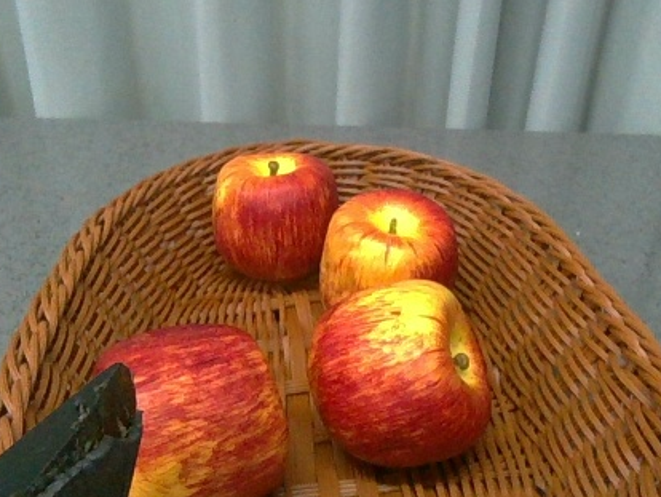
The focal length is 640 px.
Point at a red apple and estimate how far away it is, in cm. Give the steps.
Location: (275, 198)
Endpoints: (275, 152), (275, 280)
Span in pixels = 280 − 152 = 128 px
Real span ≈ 6.9 cm
Distance from the camera = focal length × real span ÷ span in pixels = 640 × 6.9 ÷ 128 = 34.5 cm
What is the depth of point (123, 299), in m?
0.304
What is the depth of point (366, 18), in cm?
58.2
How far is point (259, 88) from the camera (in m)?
0.627
